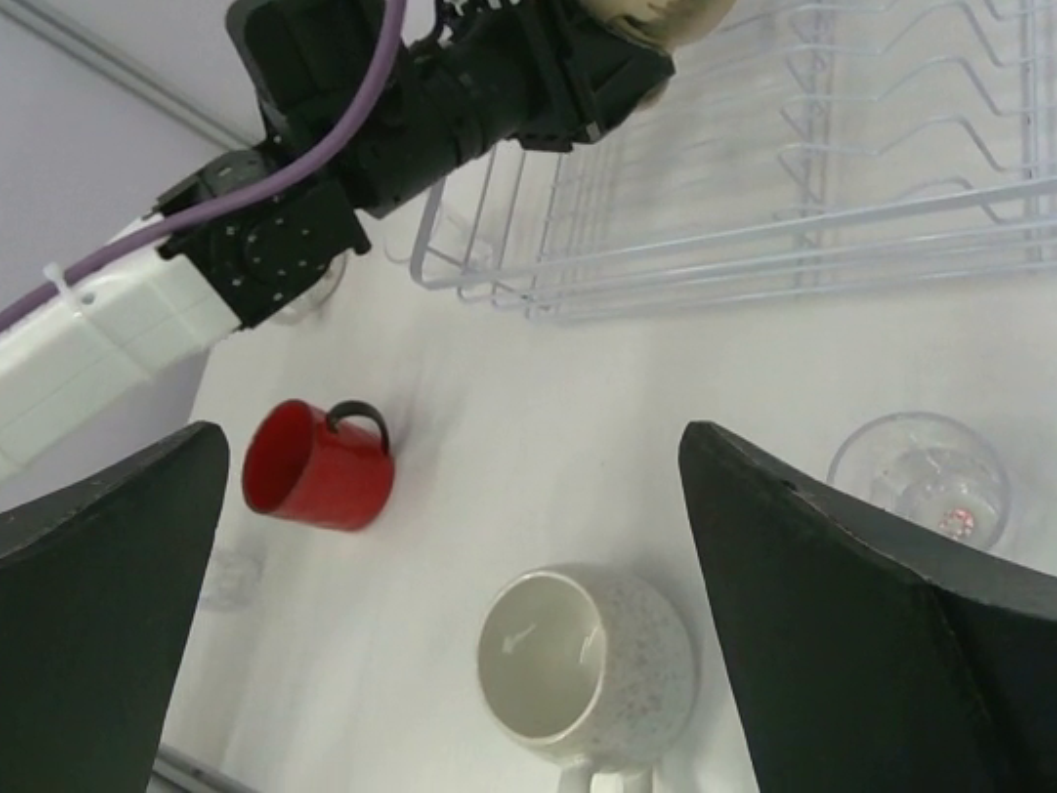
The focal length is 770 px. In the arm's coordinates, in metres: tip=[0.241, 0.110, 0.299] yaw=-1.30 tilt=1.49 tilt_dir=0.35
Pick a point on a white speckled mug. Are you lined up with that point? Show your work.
White speckled mug: pixel (585, 651)
Spot straight below the gripper: (900, 652)
Offset right in the picture ~ -0.160 m
Offset up in the picture ~ 0.021 m
Picture right, in the arm's axes = (cos(yaw), sin(yaw)) = (cos(-1.30), sin(-1.30)) = (0.267, -0.964)
Picture up, in the arm's axes = (-sin(yaw), cos(yaw)) = (0.964, 0.267)
Move = offset right * picture right + offset up * picture up = -0.160 * (0.267, -0.964) + 0.021 * (0.964, 0.267) = (-0.022, 0.160) m
New position = tip + move = (0.241, 0.110) + (-0.022, 0.160) = (0.219, 0.270) m
Distance to move = sqrt((-0.022)**2 + 0.160**2) = 0.162 m
Lined up (within 0.02 m)? 0.162 >= 0.02, so no
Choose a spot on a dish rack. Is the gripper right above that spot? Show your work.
Dish rack: pixel (882, 124)
Spot straight below the gripper: (900, 652)
Offset right in the picture ~ 0.074 m, after correcting for the viewing angle (in raw pixels, the point is left of the landing spot)
Offset up in the picture ~ 0.275 m
Picture right, in the arm's axes = (cos(yaw), sin(yaw)) = (cos(-1.30), sin(-1.30)) = (0.267, -0.964)
Picture up, in the arm's axes = (-sin(yaw), cos(yaw)) = (0.964, 0.267)
Move = offset right * picture right + offset up * picture up = 0.074 * (0.267, -0.964) + 0.275 * (0.964, 0.267) = (0.285, 0.002) m
New position = tip + move = (0.241, 0.110) + (0.285, 0.002) = (0.526, 0.112) m
Distance to move = sqrt(0.285**2 + 0.002**2) = 0.285 m
Lined up (within 0.02 m)? 0.285 >= 0.02, so no
